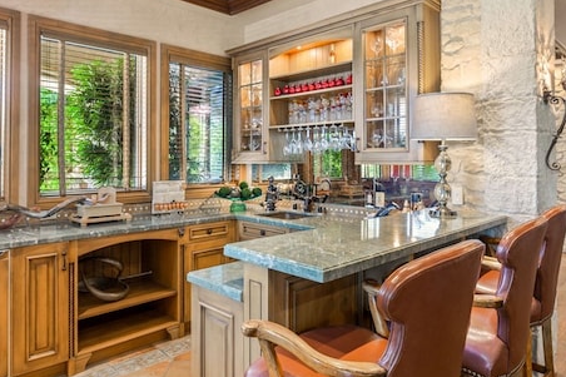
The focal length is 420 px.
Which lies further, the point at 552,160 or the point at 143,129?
the point at 143,129

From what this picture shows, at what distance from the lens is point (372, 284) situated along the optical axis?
1669 millimetres

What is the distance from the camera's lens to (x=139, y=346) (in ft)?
10.5

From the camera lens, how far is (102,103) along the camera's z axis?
3.51 meters

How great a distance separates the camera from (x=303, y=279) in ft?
5.33

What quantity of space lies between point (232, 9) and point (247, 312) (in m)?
3.65

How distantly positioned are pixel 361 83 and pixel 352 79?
14cm

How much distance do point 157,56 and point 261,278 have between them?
120 inches

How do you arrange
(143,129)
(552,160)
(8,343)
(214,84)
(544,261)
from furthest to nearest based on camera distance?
(214,84), (143,129), (552,160), (8,343), (544,261)

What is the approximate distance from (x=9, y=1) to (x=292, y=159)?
8.99 ft

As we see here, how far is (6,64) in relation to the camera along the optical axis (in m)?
2.93

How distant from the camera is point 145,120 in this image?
378 centimetres

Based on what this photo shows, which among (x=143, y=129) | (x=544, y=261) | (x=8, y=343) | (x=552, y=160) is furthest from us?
(x=143, y=129)

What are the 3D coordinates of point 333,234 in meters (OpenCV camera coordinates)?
(0.22, 0.21, 1.91)

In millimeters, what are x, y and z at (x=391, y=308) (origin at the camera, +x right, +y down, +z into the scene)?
(246, 276, 996)

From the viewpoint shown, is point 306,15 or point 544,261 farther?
point 306,15

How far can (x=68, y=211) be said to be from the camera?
3.23 metres

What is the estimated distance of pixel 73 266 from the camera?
2691 mm

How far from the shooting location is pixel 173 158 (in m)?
4.04

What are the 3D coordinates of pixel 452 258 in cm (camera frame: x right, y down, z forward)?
(43, 18, 110)

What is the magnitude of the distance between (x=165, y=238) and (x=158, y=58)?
177 centimetres

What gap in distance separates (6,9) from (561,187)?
7216 mm
